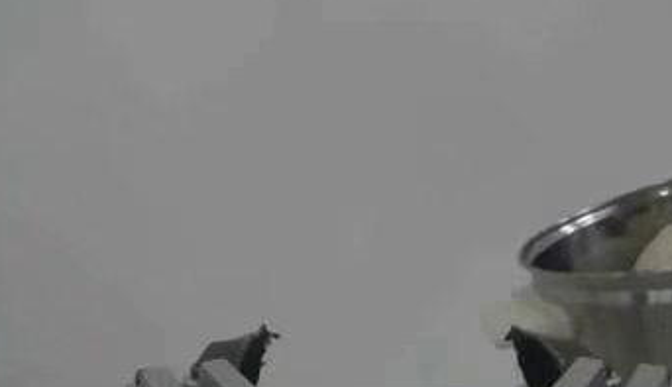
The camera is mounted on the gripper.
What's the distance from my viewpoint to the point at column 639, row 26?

72.7 centimetres

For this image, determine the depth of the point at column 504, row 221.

72.2 centimetres

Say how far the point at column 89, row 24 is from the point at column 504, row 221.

49.7 centimetres

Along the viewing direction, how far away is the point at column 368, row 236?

71.7 centimetres

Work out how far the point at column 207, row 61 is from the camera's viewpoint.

70.0 centimetres

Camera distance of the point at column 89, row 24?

69.5 centimetres

